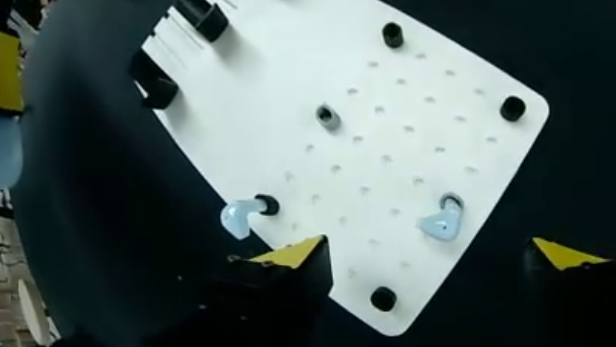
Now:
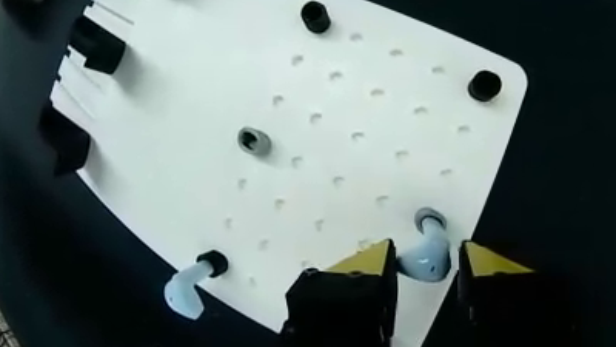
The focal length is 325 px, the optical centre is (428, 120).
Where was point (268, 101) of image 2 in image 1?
[344, 90]
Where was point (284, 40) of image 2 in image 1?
[364, 48]
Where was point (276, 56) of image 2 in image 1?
[356, 58]
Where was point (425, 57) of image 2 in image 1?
[471, 80]
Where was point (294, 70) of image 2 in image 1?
[369, 71]
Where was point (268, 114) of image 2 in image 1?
[342, 100]
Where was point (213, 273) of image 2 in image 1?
[264, 211]
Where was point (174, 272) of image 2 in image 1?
[225, 204]
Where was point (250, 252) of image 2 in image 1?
[301, 202]
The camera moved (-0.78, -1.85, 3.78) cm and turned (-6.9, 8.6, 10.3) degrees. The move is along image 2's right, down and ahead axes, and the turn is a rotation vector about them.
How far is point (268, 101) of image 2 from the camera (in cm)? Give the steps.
Match in image 1: (344, 90)
Lens distortion: too large to triangulate
Depth ~ 13.1 cm
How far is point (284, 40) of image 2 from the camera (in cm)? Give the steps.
Match in image 1: (364, 48)
Lens distortion: too large to triangulate
Depth ~ 13.6 cm
